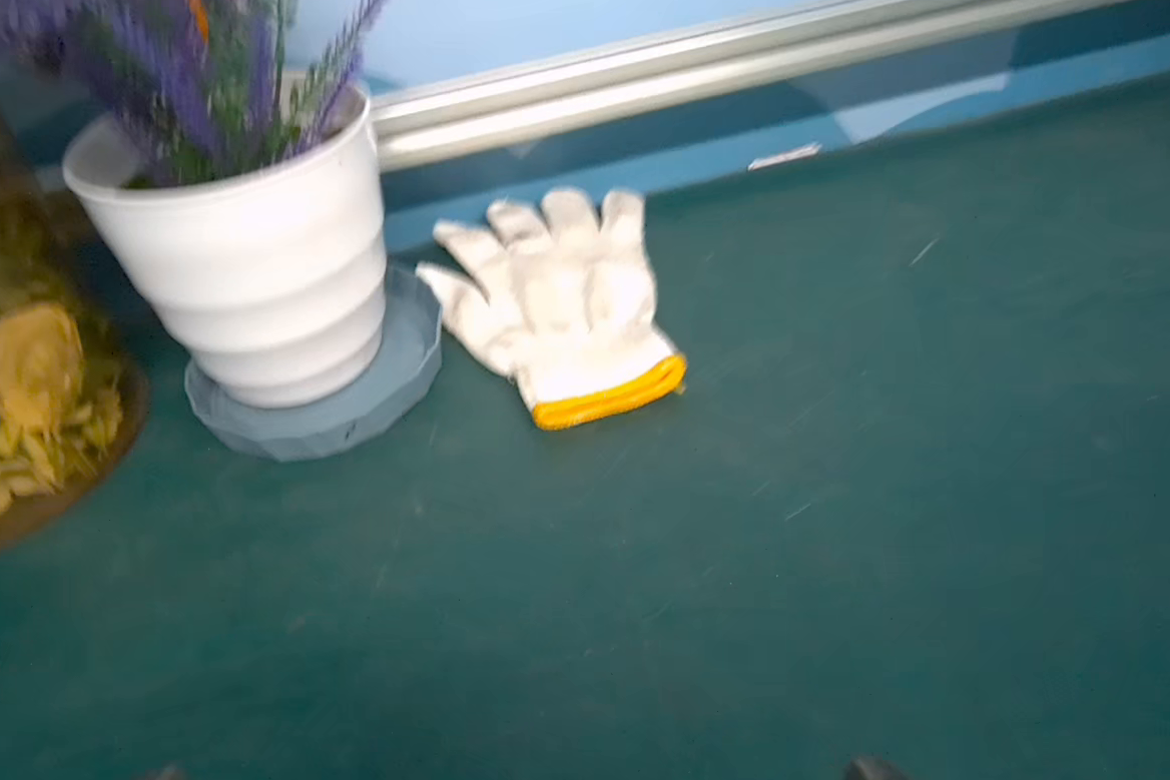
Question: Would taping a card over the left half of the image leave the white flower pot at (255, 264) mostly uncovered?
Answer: No.

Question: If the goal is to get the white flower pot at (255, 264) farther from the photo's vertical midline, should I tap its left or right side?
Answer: Right.

